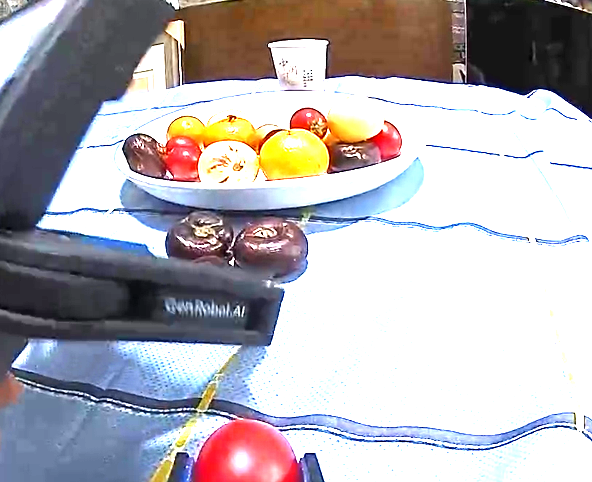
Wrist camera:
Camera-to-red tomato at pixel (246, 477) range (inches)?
Looks like 3.8 inches.
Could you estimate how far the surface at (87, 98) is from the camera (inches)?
About 3.8 inches from the camera.
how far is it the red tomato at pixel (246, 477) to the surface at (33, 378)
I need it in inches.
It comes to 5.9 inches.
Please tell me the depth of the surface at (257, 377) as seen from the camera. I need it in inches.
7.3 inches.
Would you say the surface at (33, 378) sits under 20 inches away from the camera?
Yes
